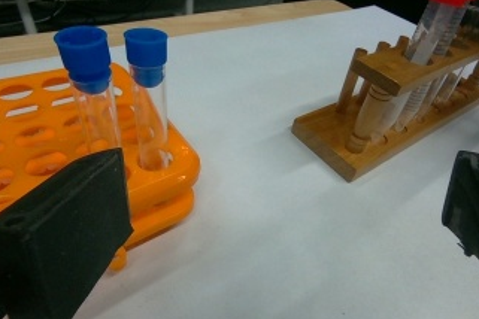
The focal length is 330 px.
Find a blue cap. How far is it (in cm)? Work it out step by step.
Location: (79, 40)
Endpoints: (79, 27), (89, 93)
Size in the image = √((89 - 79)² + (93 - 27)²) = 67 px
Physical size ≈ 2.3 cm
Depth = focal length × physical size / size in the image = 330 × 2.3 / 67 = 11.3 cm
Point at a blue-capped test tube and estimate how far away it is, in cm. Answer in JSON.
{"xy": [146, 40], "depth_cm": 12.2}
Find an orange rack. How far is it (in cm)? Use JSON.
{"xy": [9, 127], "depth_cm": 16.8}
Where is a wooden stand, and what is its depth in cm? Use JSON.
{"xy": [324, 127], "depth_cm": 26.4}
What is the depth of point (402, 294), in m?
0.184
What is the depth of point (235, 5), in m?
2.153
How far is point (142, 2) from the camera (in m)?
1.958
